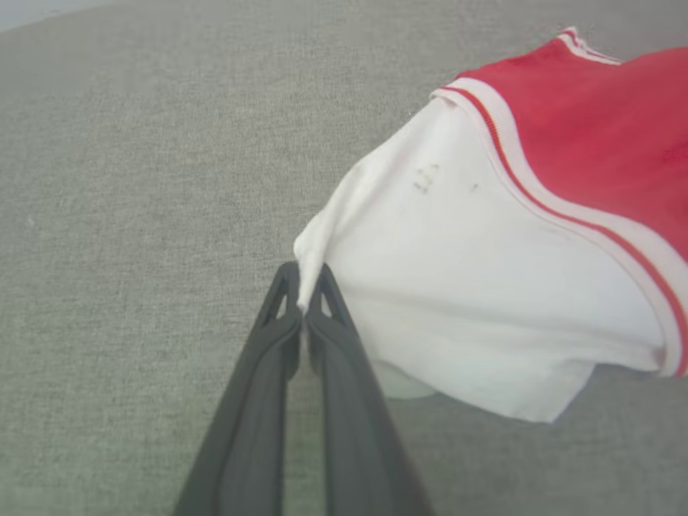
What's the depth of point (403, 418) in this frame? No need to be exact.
0.12 m.

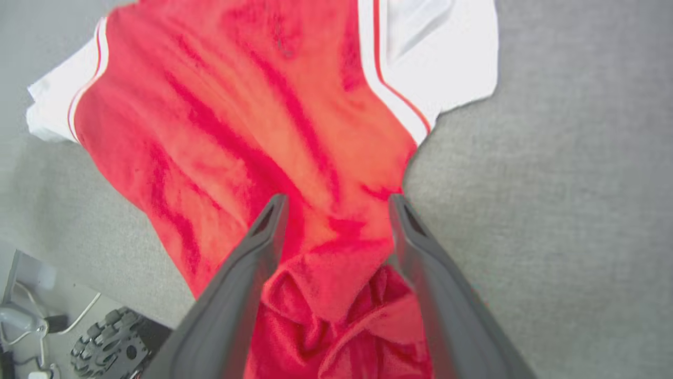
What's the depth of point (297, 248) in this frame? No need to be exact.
0.17 m.

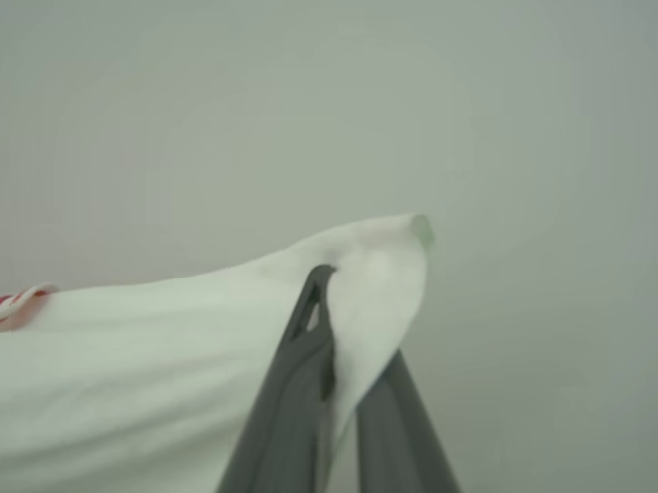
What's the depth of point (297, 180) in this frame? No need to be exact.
0.22 m.

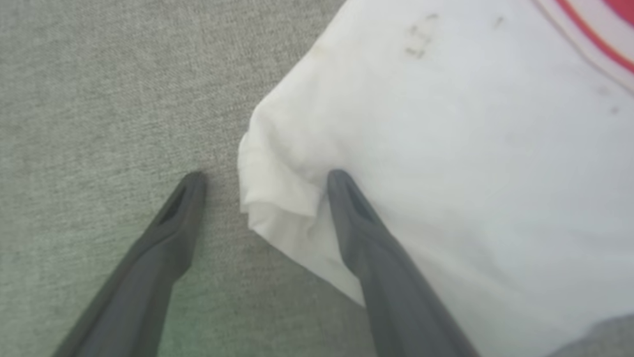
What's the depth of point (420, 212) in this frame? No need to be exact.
0.10 m.

